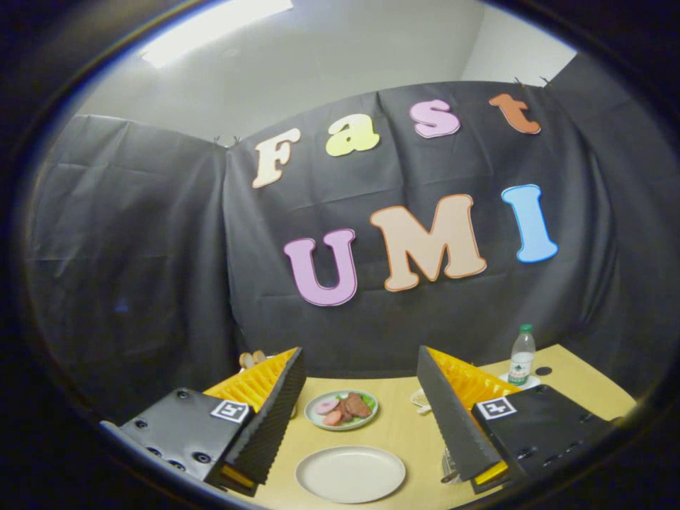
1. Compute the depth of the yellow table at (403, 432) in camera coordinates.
approx. 383 mm
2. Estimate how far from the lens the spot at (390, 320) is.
approx. 809 mm
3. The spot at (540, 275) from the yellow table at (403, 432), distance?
approx. 748 mm
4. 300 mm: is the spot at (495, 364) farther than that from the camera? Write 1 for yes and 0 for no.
1
